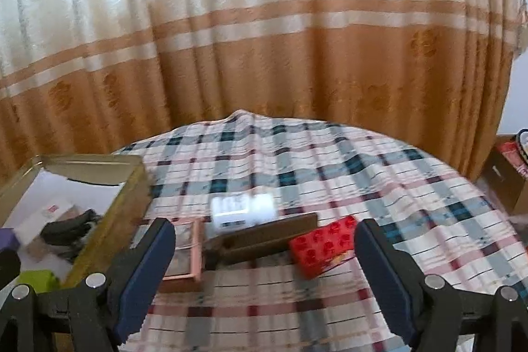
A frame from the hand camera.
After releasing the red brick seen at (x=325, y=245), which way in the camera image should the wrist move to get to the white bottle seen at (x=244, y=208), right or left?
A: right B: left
B
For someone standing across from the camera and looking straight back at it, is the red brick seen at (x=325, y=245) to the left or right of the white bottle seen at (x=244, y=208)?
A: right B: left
B
